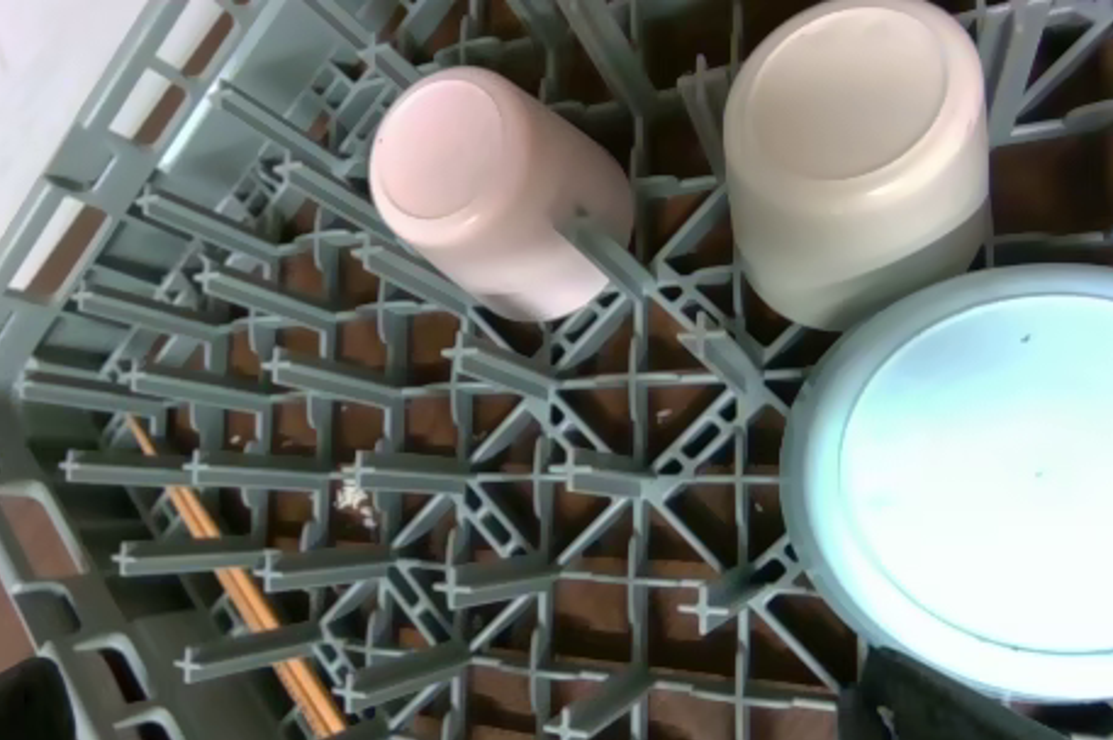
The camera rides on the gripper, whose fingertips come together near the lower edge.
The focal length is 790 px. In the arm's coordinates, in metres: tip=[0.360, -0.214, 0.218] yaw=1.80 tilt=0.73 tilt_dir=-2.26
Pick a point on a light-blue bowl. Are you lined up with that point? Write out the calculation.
Light-blue bowl: at (1026, 475)
Where the gripper would land if lowered straight down: (725, 605)
Offset right in the picture ≈ 0.077 m
Offset up in the picture ≈ 0.036 m
Picture right, in the arm's axes = (cos(yaw), sin(yaw)) = (cos(1.80), sin(1.80)) = (-0.227, 0.974)
Picture up, in the arm's axes = (-sin(yaw), cos(yaw)) = (-0.974, -0.227)
Move = offset right × picture right + offset up × picture up = 0.077 × (-0.227, 0.974) + 0.036 × (-0.974, -0.227) = (-0.053, 0.067) m
Target = tip + move = (0.360, -0.214) + (-0.053, 0.067) = (0.307, -0.147) m
Distance to move = √((-0.053)² + 0.067²) = 0.085 m
Lined up (within 0.02 m)? 0.085 ≥ 0.02, so no
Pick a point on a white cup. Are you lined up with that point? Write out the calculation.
White cup: at (863, 159)
Where the gripper would land if lowered straight down: (725, 605)
Offset right in the picture ≈ 0.049 m
Offset up in the picture ≈ 0.113 m
Picture right, in the arm's axes = (cos(yaw), sin(yaw)) = (cos(1.80), sin(1.80)) = (-0.227, 0.974)
Picture up, in the arm's axes = (-sin(yaw), cos(yaw)) = (-0.974, -0.227)
Move = offset right × picture right + offset up × picture up = 0.049 × (-0.227, 0.974) + 0.113 × (-0.974, -0.227) = (-0.121, 0.022) m
Target = tip + move = (0.360, -0.214) + (-0.121, 0.022) = (0.239, -0.192) m
Distance to move = √((-0.121)² + 0.022²) = 0.123 m
Lined up (within 0.02 m)? 0.123 ≥ 0.02, so no
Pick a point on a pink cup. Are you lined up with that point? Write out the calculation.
Pink cup: at (490, 181)
Where the gripper would land if lowered straight down: (725, 605)
Offset right in the picture ≈ -0.049 m
Offset up in the picture ≈ 0.128 m
Picture right, in the arm's axes = (cos(yaw), sin(yaw)) = (cos(1.80), sin(1.80)) = (-0.227, 0.974)
Picture up, in the arm's axes = (-sin(yaw), cos(yaw)) = (-0.974, -0.227)
Move = offset right × picture right + offset up × picture up = -0.049 × (-0.227, 0.974) + 0.128 × (-0.974, -0.227) = (-0.114, -0.077) m
Target = tip + move = (0.360, -0.214) + (-0.114, -0.077) = (0.246, -0.291) m
Distance to move = √((-0.114)² + (-0.077)²) = 0.138 m
Lined up (within 0.02 m)? 0.138 ≥ 0.02, so no
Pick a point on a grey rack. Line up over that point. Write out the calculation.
Grey rack: at (91, 366)
Where the gripper would land if lowered straight down: (725, 605)
Offset right in the picture ≈ -0.336 m
Offset up in the picture ≈ 0.115 m
Picture right, in the arm's axes = (cos(yaw), sin(yaw)) = (cos(1.80), sin(1.80)) = (-0.227, 0.974)
Picture up, in the arm's axes = (-sin(yaw), cos(yaw)) = (-0.974, -0.227)
Move = offset right × picture right + offset up × picture up = -0.336 × (-0.227, 0.974) + 0.115 × (-0.974, -0.227) = (-0.036, -0.353) m
Target = tip + move = (0.360, -0.214) + (-0.036, -0.353) = (0.324, -0.567) m
Distance to move = √((-0.036)² + (-0.353)²) = 0.355 m
Lined up before the move (within 0.02 m)? 0.355 ≥ 0.02, so no
